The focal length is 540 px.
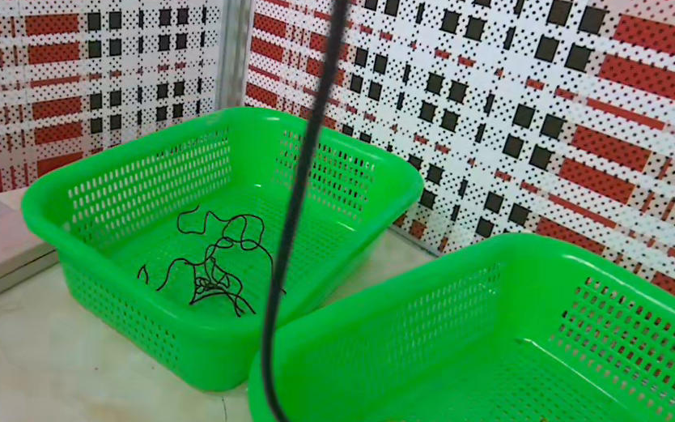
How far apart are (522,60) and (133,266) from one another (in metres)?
0.454

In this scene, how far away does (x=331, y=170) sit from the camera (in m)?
0.683

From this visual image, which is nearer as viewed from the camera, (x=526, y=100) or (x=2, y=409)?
(x=2, y=409)

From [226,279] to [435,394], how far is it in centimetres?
21.9

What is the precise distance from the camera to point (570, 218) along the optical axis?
2.093 ft

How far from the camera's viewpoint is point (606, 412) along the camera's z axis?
0.509 meters

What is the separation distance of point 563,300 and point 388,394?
0.198 m

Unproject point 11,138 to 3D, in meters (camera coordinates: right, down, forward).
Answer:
(-0.423, -0.088, 0.642)

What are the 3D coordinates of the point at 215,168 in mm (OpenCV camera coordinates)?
(-157, -50, 671)

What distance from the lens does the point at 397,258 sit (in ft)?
2.230

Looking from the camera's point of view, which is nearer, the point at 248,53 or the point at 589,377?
the point at 589,377

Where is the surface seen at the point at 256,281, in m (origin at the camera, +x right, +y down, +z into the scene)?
(-0.087, 0.068, 0.555)

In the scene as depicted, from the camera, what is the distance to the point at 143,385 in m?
0.414

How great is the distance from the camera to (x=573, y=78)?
0.595m

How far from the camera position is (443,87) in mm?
686

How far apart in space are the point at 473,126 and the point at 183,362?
433 mm

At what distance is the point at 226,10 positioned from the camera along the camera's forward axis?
32.24 inches

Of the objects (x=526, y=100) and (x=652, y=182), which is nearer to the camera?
(x=652, y=182)

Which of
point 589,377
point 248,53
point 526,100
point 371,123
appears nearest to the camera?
point 589,377

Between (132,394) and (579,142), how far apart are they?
0.491 m

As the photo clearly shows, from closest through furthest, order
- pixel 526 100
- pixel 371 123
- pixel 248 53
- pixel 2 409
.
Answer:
pixel 2 409, pixel 526 100, pixel 371 123, pixel 248 53

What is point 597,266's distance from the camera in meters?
0.535

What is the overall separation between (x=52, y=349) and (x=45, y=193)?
0.126 metres
